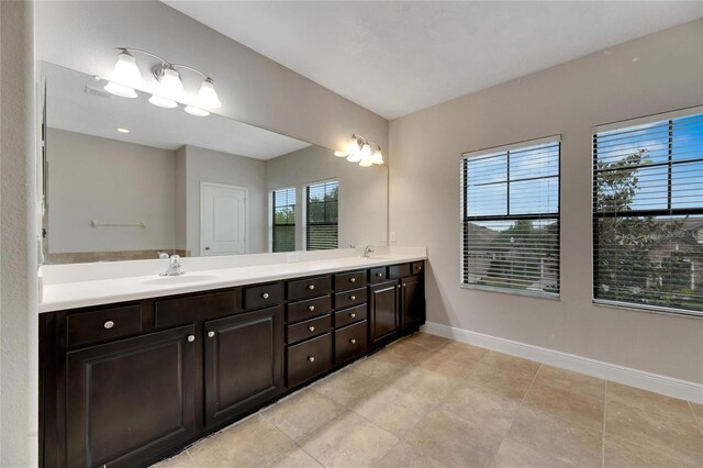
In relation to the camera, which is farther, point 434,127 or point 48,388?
point 434,127

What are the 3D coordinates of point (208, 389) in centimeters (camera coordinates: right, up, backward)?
(-78, -85, -156)

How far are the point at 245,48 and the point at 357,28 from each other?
0.90 meters

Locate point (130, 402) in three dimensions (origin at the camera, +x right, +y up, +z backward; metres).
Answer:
(-1.01, -0.77, -1.31)

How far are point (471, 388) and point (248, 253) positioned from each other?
79.7 inches

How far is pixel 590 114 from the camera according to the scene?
2.33 m

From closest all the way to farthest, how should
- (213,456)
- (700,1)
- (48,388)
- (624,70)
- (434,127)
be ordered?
(48,388) → (213,456) → (700,1) → (624,70) → (434,127)

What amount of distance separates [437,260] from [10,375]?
10.2ft

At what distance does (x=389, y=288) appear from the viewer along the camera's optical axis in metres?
2.86

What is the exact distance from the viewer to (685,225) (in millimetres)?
1995

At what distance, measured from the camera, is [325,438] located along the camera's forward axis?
5.31 ft

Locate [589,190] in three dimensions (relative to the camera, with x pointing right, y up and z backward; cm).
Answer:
(194, 35, -233)

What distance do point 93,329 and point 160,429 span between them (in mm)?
605

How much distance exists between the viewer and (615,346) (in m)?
2.25

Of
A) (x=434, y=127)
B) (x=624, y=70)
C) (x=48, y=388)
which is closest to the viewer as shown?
(x=48, y=388)

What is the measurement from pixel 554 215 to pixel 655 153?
75cm

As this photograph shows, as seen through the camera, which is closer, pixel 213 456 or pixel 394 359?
pixel 213 456

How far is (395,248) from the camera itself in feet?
11.8

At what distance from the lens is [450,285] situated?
3.13 metres

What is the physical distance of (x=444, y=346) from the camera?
2.94 meters

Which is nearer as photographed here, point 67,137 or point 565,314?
point 67,137

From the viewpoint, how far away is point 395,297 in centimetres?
295

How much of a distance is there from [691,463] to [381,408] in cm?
160
